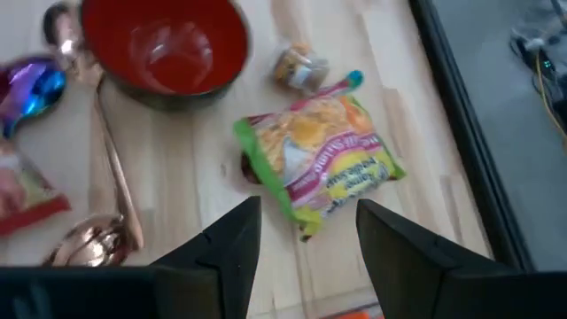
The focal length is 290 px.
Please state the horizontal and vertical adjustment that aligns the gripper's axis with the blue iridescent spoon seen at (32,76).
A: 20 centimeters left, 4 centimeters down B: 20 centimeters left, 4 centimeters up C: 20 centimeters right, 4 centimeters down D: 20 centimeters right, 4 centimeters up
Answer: B: 20 centimeters left, 4 centimeters up
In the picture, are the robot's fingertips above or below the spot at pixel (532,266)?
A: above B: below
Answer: A: above
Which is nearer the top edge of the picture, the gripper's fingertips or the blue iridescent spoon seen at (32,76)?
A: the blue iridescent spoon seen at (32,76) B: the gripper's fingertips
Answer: A: the blue iridescent spoon seen at (32,76)
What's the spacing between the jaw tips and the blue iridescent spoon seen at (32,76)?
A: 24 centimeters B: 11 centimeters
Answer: A: 24 centimeters
